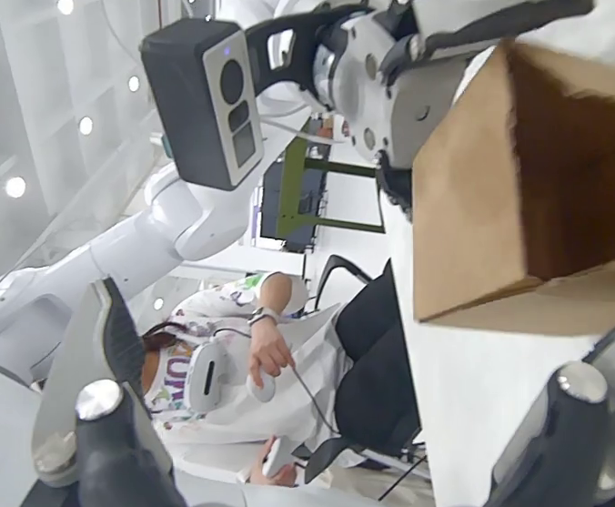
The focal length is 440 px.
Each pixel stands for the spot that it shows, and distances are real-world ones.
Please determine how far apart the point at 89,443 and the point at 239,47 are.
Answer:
~15.7 centimetres
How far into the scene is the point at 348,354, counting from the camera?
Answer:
~107.7 centimetres
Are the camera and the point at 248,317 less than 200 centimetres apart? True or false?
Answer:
true
